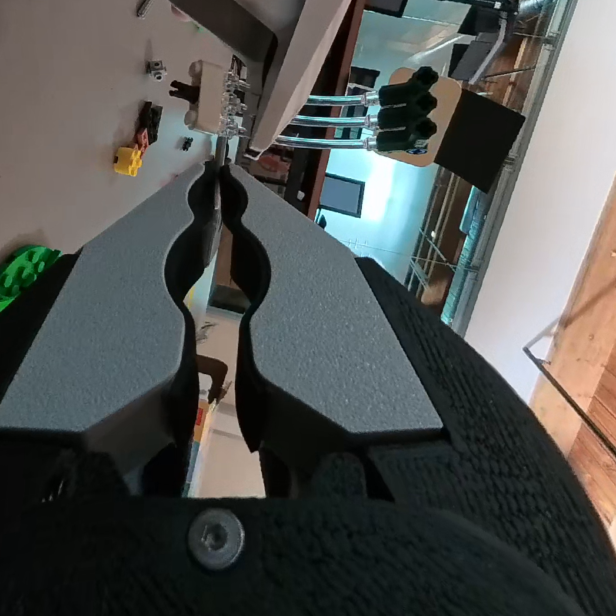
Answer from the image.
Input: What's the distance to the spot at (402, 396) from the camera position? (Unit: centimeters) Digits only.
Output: 7.7
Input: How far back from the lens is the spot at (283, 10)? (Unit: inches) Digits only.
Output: 5.4
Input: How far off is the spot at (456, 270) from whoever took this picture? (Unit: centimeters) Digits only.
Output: 438.7
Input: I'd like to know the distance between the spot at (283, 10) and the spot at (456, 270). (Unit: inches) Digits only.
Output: 174.5
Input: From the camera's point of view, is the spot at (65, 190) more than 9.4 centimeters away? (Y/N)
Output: Y
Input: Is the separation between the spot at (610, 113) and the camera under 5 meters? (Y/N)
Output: Y
